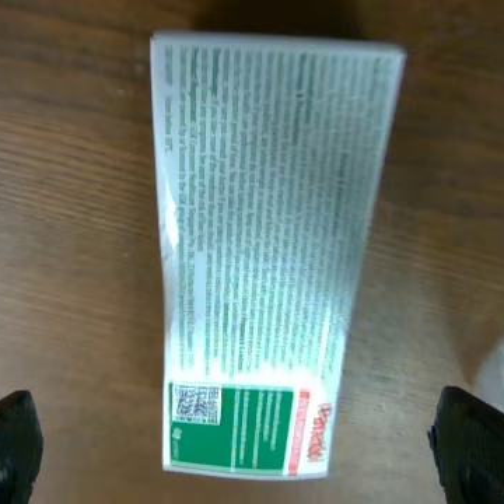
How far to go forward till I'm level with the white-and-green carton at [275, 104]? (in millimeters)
27
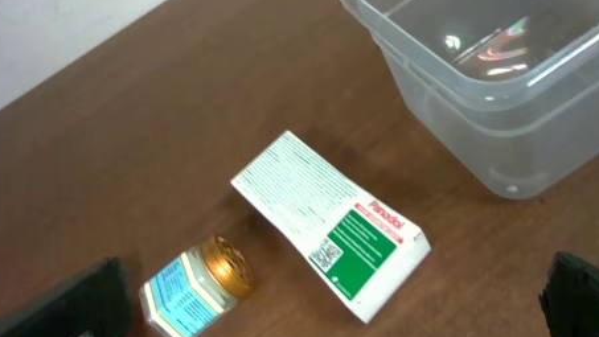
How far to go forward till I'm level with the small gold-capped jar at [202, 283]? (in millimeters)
94
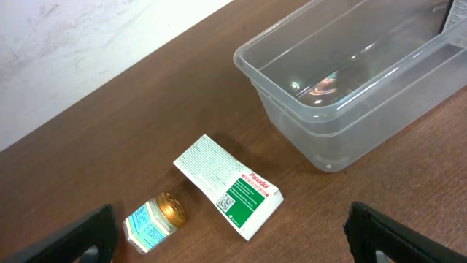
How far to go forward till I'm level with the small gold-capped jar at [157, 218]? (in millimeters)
93
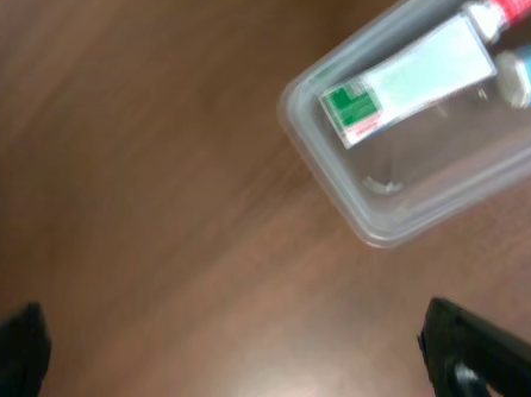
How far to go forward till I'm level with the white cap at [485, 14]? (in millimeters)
245
